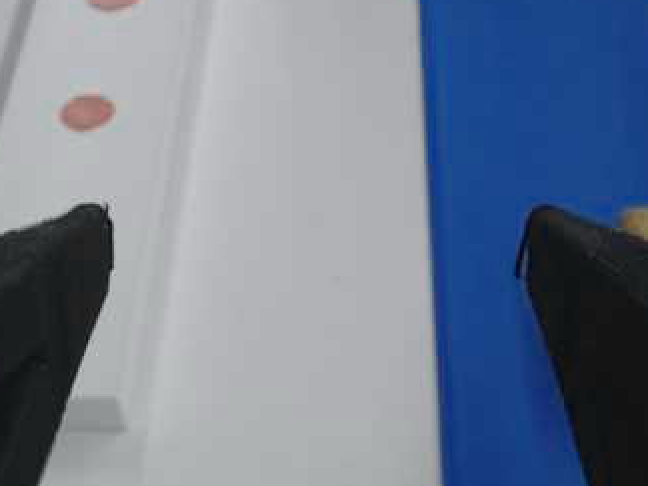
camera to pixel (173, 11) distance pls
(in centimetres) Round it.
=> Close to 43cm.
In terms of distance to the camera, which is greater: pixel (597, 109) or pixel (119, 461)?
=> Pixel (597, 109) is the farther one.
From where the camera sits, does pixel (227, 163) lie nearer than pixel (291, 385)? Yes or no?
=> no
